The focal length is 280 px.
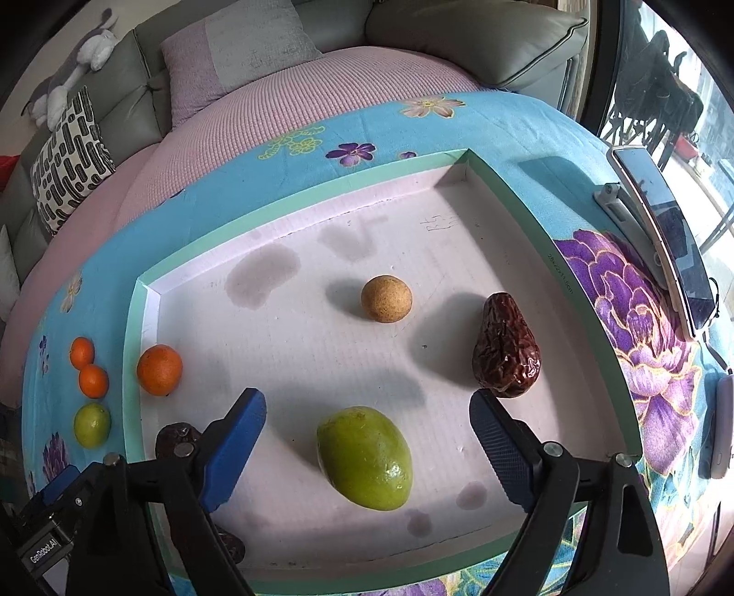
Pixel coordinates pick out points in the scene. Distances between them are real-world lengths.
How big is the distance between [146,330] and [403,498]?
0.220 metres

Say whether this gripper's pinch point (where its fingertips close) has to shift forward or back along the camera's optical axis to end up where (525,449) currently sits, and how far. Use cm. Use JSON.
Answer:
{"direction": "back", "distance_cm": 6.2}

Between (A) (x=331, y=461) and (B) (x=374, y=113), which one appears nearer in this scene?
(A) (x=331, y=461)

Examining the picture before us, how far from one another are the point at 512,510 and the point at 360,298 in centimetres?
15.0

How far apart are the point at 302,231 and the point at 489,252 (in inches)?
5.24

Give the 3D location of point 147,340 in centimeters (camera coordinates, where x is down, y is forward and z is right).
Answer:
(2.0, 17.8, -17.7)

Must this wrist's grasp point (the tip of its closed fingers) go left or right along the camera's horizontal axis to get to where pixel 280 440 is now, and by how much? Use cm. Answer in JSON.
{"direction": "left", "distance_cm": 4.8}

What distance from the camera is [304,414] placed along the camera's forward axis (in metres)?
0.144

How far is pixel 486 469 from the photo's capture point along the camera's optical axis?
117 millimetres

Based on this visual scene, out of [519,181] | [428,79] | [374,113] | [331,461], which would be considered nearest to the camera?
[331,461]

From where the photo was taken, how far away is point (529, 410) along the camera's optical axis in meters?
0.124

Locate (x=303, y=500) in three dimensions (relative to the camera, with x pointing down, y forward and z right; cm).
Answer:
(9.9, 12.4, -3.3)

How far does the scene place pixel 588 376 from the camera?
0.120m

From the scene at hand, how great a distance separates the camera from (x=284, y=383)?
153mm

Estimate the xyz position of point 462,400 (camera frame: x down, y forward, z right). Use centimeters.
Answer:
(4.3, 13.4, 4.9)

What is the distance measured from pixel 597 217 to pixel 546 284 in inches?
4.13

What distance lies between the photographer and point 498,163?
0.658 feet

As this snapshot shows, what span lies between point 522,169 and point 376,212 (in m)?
0.138

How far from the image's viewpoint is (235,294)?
0.187 metres

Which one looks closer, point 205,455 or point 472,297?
point 205,455

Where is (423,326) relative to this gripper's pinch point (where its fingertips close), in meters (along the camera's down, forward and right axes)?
(-0.031, 0.025, 0.031)

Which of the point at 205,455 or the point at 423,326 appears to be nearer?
the point at 205,455

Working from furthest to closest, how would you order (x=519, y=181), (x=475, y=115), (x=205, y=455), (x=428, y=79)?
(x=428, y=79)
(x=475, y=115)
(x=519, y=181)
(x=205, y=455)

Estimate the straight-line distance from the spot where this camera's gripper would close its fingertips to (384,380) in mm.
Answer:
18

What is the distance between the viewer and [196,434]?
0.128 m

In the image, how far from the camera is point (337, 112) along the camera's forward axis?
0.322 m

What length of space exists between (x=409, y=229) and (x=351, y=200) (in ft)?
0.156
